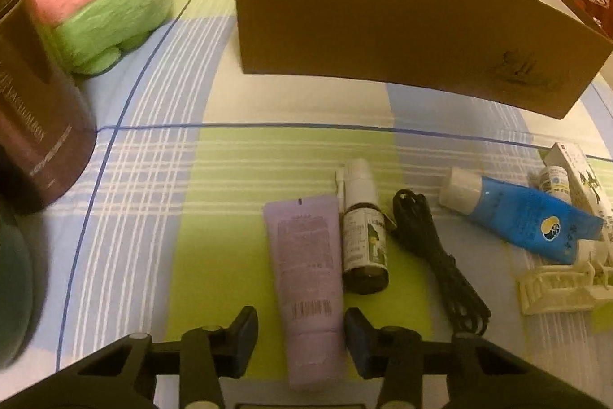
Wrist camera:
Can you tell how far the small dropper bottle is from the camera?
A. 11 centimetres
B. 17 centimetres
B. 17 centimetres
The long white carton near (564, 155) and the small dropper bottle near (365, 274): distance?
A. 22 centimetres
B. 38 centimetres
A. 22 centimetres
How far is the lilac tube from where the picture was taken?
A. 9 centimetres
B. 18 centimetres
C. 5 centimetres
B. 18 centimetres
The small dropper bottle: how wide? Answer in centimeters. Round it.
2 centimetres
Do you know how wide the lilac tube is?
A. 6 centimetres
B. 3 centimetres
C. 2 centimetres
B. 3 centimetres
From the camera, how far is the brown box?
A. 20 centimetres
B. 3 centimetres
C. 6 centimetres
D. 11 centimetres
A. 20 centimetres
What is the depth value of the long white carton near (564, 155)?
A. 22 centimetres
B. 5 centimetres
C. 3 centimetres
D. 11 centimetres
A. 22 centimetres
